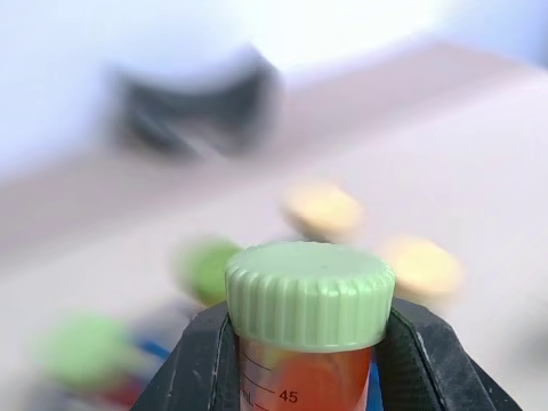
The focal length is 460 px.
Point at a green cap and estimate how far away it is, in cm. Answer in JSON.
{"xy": [299, 295], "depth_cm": 7.6}
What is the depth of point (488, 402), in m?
0.06
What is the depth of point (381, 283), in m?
0.08
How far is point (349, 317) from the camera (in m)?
0.08
